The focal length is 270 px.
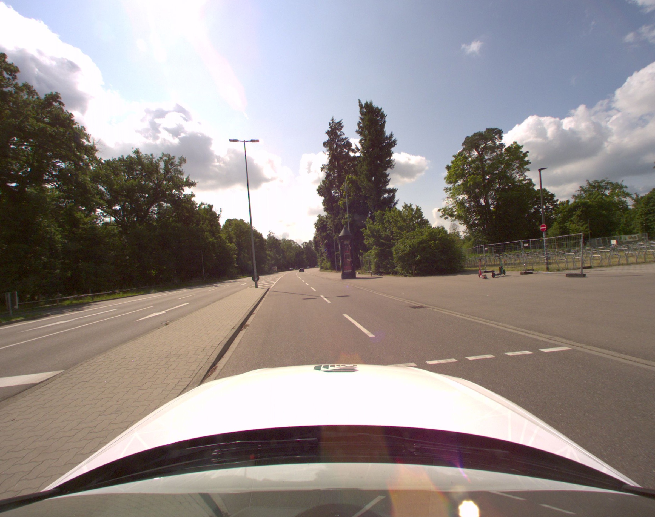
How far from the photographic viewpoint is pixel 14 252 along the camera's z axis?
70.7 feet

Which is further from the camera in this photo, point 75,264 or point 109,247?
point 109,247

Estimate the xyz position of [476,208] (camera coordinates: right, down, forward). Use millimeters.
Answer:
(23781, -7813, 41967)

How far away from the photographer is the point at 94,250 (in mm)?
30115

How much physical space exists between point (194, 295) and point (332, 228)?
39.0 m

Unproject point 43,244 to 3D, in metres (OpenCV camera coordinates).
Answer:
(-25.87, -1.22, 24.81)

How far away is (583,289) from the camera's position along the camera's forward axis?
30.0ft

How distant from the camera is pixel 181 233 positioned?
1669 inches

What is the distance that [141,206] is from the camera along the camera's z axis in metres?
42.8

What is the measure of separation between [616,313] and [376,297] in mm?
7897

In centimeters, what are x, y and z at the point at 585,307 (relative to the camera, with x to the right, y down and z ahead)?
(682, 126, 685)

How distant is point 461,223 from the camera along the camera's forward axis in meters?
51.2

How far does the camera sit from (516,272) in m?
17.2

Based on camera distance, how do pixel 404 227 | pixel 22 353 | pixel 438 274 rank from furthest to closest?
pixel 404 227 > pixel 438 274 > pixel 22 353

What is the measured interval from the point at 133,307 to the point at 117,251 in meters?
32.2

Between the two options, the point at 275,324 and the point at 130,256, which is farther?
the point at 130,256

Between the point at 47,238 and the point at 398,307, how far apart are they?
3258 centimetres

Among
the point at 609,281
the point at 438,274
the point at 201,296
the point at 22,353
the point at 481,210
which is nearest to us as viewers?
the point at 22,353

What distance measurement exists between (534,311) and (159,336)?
955cm

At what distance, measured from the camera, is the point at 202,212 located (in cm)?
4998

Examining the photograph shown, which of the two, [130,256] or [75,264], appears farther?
[130,256]

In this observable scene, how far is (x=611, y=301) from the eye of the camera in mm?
7117

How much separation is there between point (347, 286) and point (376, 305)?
8.99 meters
